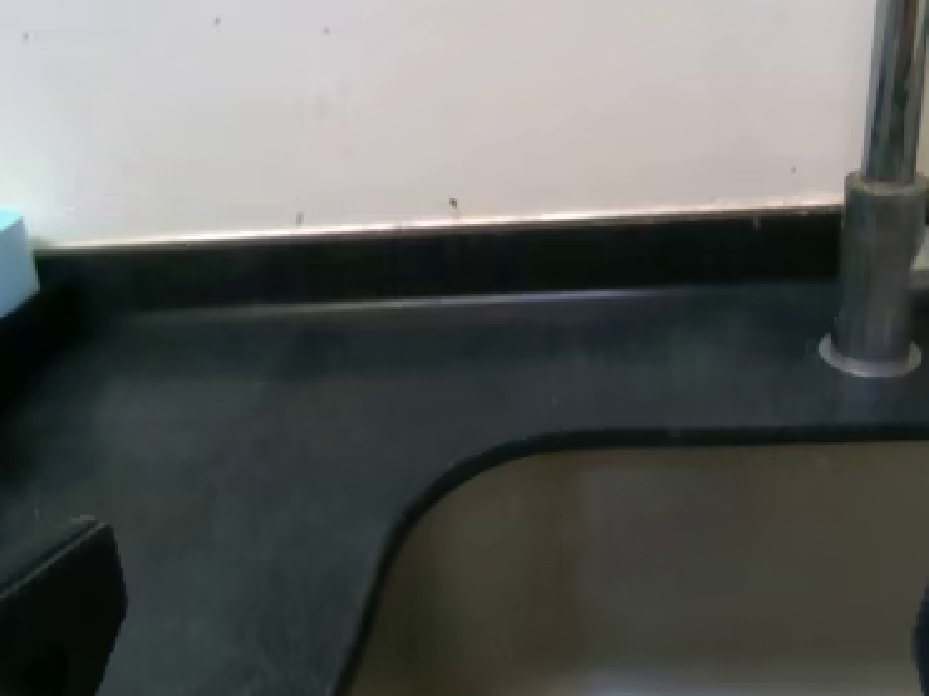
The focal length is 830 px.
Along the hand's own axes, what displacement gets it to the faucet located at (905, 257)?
right by 0.170 meters, down by 0.085 meters and forward by 0.270 meters

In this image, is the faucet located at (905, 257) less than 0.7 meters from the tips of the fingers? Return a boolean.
true

